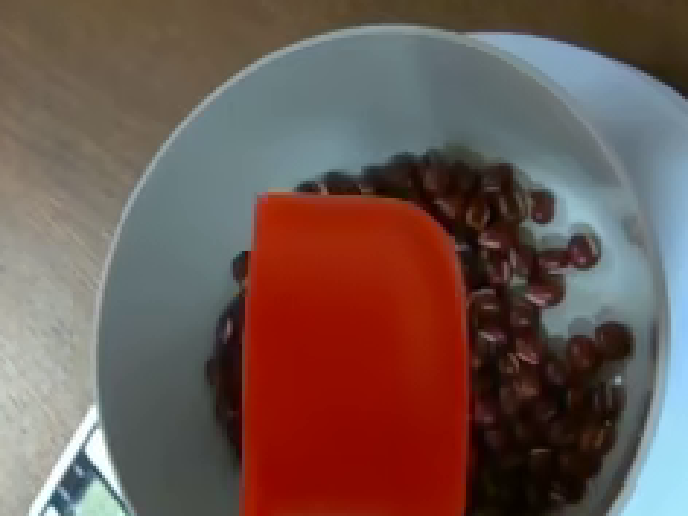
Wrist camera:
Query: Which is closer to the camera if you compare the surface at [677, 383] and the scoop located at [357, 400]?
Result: scoop located at [357, 400]
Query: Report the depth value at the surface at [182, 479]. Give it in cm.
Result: 20.6
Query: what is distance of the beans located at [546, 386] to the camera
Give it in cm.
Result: 20.3
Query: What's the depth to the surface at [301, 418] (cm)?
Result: 10.0
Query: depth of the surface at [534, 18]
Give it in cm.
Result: 26.8
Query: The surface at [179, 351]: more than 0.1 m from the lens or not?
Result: Yes.
